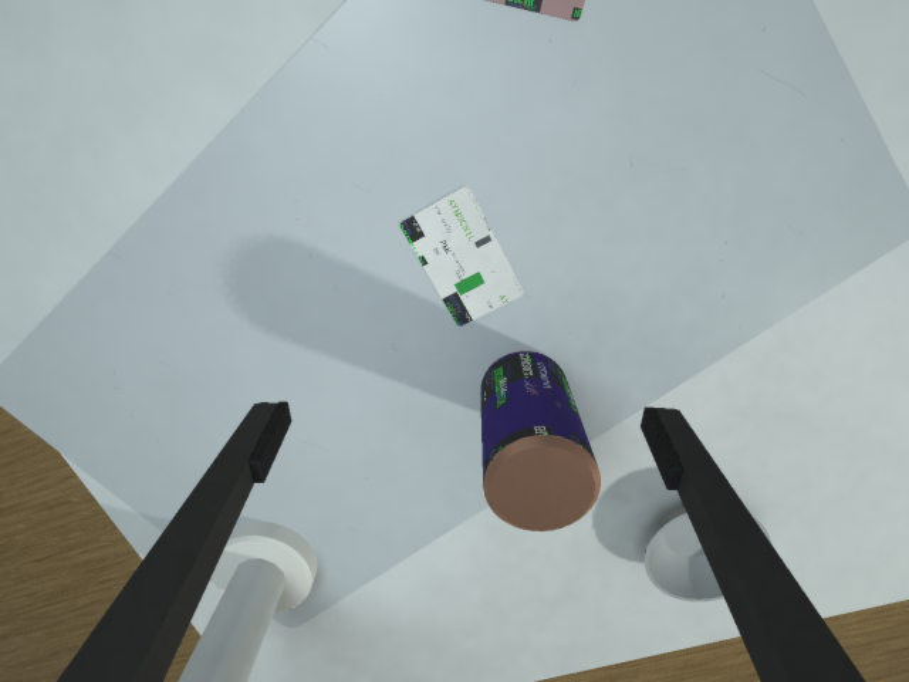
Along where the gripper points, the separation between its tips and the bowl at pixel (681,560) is 20 centimetres.
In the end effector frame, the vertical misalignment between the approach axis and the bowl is 32 centimetres down.
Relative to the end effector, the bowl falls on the right.
